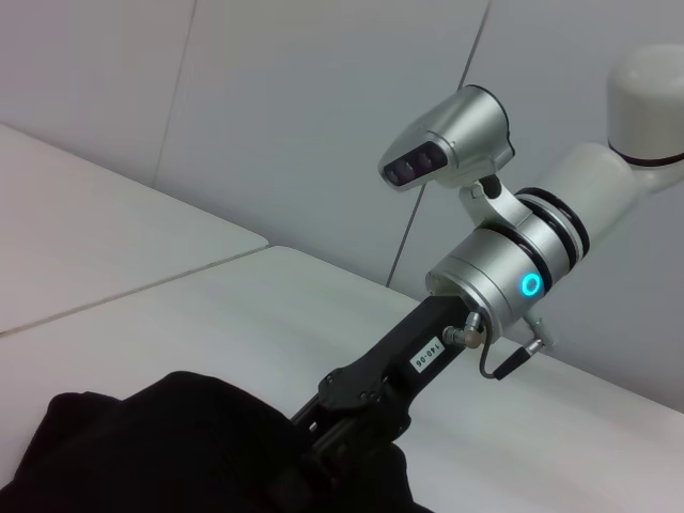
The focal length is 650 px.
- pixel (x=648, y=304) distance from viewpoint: 80.2 centimeters
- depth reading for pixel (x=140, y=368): 48.2 centimeters
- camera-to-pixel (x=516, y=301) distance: 40.6 centimeters
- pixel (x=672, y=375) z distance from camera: 80.9 centimeters
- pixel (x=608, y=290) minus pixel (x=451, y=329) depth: 42.4 centimeters
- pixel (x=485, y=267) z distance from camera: 40.8 centimeters
